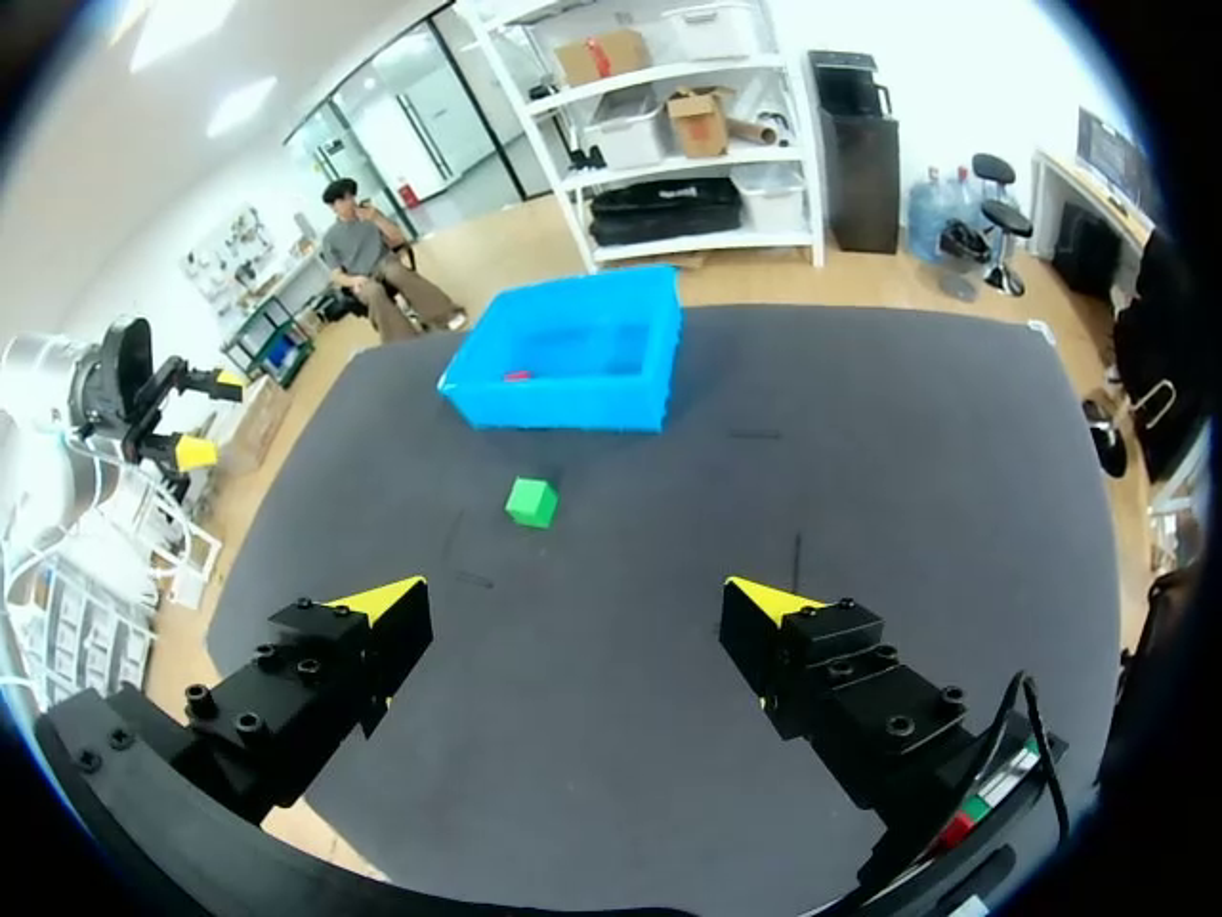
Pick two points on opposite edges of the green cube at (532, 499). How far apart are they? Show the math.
Real span ≈ 4.1 cm
Opposite edges: (524, 526), (539, 481)
Span in the image = √((539 - 524)² + (526 - 481)²) = 47 px
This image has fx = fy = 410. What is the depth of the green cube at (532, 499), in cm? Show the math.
Distance from the camera = focal length · real span / span in the image = 410 · 4.1 / 47 = 35.8 cm
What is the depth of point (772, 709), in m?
0.07
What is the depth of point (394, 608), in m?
0.08
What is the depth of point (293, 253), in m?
2.89
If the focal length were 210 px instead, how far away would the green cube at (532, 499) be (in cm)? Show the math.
Distance from the camera = focal length · real span / span in the image = 210 · 4.1 / 47 = 18.3 cm
